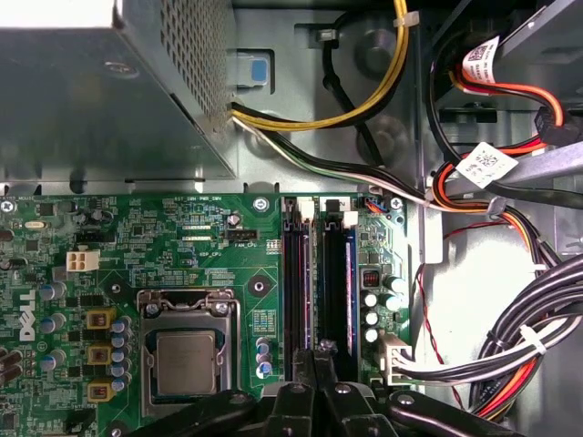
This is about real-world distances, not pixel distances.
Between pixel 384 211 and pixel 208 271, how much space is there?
0.318ft

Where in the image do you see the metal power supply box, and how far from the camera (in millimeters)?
[91, 90], 74 millimeters

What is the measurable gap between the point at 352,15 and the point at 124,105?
17.1 centimetres

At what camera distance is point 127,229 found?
7.50 inches

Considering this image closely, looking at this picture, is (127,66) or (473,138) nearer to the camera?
(127,66)

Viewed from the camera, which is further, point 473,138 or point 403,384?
point 473,138

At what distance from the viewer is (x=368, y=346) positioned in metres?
0.18

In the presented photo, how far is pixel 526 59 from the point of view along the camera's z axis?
14.2cm

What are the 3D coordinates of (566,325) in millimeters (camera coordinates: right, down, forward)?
(108, 40, 139)

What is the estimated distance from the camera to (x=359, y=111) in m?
0.15

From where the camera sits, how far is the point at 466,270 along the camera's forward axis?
21.2 centimetres

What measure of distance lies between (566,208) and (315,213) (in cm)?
11.2

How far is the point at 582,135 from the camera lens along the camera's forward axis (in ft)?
0.39

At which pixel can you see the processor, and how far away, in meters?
[183, 362], 0.184 meters

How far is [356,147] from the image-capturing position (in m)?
0.21

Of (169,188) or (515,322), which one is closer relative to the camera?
(515,322)

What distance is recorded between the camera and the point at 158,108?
3.38 inches

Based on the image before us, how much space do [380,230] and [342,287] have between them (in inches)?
1.51

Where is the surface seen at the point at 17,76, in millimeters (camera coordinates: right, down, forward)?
(-51, -28, 67)
